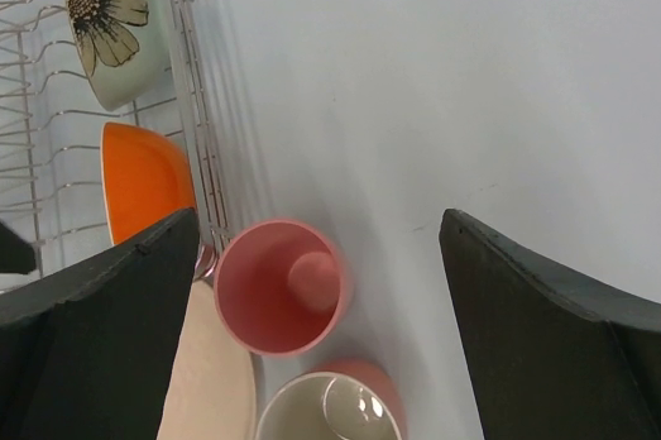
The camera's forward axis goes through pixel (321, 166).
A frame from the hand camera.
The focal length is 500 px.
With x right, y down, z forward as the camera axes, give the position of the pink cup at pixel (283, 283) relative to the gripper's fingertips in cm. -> (-2.4, 8.1, 22.2)
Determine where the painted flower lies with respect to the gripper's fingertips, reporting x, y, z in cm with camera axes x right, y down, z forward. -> (-14.3, -11.6, 18.1)
